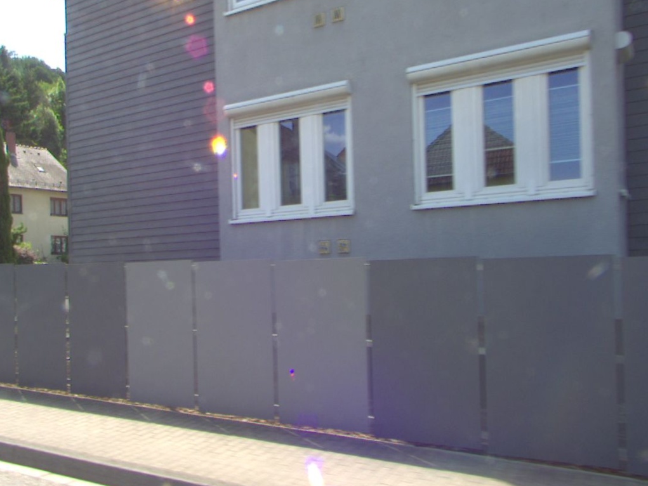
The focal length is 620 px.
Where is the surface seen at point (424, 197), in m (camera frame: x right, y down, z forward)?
(1.08, -0.48, 7.03)

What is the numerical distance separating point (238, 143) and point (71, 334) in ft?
10.5

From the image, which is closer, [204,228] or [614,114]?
[614,114]

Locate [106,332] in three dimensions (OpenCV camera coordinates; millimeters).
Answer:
(-2343, 925, 6461)

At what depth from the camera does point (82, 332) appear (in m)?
6.60

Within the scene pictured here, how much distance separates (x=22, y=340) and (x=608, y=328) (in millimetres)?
6087

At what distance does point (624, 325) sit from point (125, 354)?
4568 mm

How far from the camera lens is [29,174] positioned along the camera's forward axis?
44753 millimetres

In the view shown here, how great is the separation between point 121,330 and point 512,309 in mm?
3892

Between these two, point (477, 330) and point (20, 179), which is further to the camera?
point (20, 179)

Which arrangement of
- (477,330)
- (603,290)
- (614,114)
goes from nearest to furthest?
(603,290) < (477,330) < (614,114)

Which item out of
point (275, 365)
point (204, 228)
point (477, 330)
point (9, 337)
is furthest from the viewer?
point (204, 228)

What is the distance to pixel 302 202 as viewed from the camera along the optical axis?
763 centimetres

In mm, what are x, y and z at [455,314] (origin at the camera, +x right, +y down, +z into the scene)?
(994, 531, 4903)

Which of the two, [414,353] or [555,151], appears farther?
[555,151]

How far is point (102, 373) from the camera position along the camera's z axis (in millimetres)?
6436

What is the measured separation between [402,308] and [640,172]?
3638mm

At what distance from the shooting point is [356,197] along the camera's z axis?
7.31m

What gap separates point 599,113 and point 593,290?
2.34m

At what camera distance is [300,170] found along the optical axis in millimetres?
8079

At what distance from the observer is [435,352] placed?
4.94 metres

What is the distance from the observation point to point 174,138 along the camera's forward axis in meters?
10.2

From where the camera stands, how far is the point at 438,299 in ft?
16.2
